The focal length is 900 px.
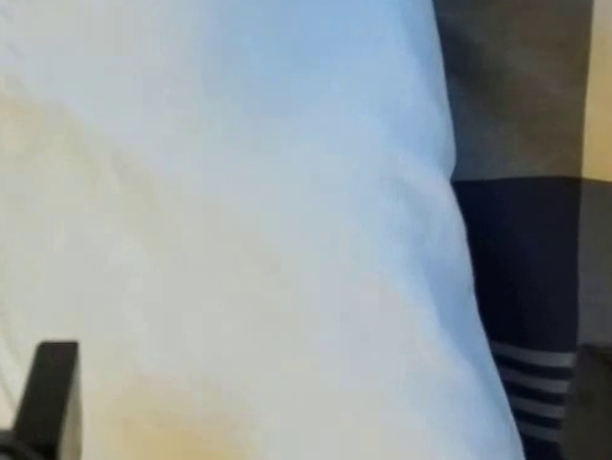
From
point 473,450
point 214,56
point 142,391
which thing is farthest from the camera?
point 473,450

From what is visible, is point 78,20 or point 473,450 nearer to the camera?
point 78,20

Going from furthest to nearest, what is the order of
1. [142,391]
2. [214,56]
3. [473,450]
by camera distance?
[473,450] > [142,391] > [214,56]

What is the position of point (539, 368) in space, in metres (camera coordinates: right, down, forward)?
(0.082, 0.050, 0.341)

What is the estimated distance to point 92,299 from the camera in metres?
0.241

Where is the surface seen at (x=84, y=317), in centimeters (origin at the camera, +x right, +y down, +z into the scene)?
(-6.1, 2.4, 24.3)

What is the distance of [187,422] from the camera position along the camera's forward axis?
0.820 ft

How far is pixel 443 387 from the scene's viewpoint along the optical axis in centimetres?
26.7

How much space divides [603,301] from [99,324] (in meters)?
0.175

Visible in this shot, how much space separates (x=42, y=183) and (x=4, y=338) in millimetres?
48

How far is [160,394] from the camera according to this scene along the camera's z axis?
24.8 cm

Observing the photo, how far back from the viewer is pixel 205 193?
23.0 centimetres

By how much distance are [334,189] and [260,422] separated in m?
0.068

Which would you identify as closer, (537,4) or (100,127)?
(100,127)

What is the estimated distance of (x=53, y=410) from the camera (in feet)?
0.416

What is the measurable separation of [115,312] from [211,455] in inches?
1.97

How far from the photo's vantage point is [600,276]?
321 millimetres

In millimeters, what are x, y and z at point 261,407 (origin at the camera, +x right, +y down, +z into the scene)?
(-12, 49, 247)

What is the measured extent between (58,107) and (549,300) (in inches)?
7.27

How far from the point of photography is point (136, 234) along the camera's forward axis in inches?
9.24

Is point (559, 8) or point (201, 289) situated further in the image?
point (559, 8)

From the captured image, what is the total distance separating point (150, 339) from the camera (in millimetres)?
243

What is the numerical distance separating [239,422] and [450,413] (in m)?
0.063
